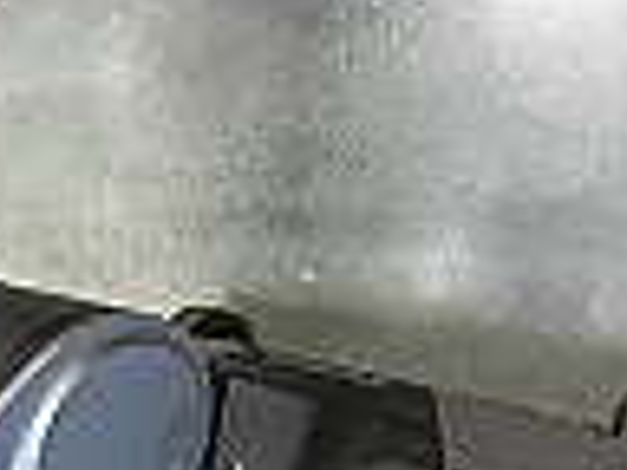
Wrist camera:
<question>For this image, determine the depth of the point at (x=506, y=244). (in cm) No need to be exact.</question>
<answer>About 63 cm</answer>
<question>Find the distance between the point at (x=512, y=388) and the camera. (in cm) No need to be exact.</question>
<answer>About 64 cm</answer>
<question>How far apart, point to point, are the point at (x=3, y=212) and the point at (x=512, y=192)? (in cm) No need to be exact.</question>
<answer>About 107 cm</answer>
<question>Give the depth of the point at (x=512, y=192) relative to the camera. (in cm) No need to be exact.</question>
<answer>About 62 cm</answer>
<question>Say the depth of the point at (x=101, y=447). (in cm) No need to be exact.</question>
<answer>About 30 cm</answer>
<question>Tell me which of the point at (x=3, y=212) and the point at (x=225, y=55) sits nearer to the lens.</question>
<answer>The point at (x=225, y=55)</answer>
